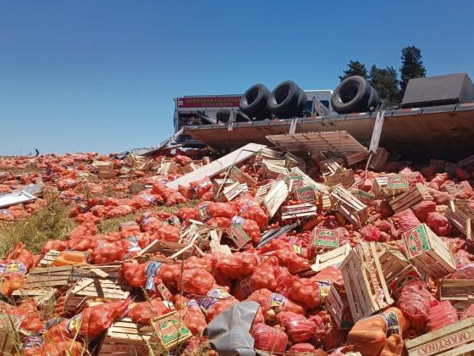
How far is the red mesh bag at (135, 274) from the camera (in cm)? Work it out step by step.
Edges: (120, 274), (146, 274)
Physical span ≈ 28.7 cm
Span in the image = 146 − 120 = 26 px
Focal length ≈ 400 px
Depth = focal length × physical span ÷ span in the image = 400 × 28.7 ÷ 26 = 441.5 cm
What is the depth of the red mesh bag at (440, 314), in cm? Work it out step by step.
Edges: (426, 322), (457, 312)
Physical span ≈ 26.9 cm
Span in the image = √((457 − 426)² + (322 − 312)²) = 33 px
Depth = focal length × physical span ÷ span in the image = 400 × 26.9 ÷ 33 = 326.1 cm
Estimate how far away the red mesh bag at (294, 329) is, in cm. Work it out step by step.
Edges: (278, 323), (315, 323)
Physical span ≈ 35.0 cm
Span in the image = 315 − 278 = 37 px
Depth = focal length × physical span ÷ span in the image = 400 × 35.0 ÷ 37 = 378.4 cm
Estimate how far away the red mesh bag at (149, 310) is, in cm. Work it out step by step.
Edges: (131, 319), (163, 301)
Physical span ≈ 34.5 cm
Span in the image = √((163 − 131)² + (319 − 301)²) = 37 px
Depth = focal length × physical span ÷ span in the image = 400 × 34.5 ÷ 37 = 373.0 cm
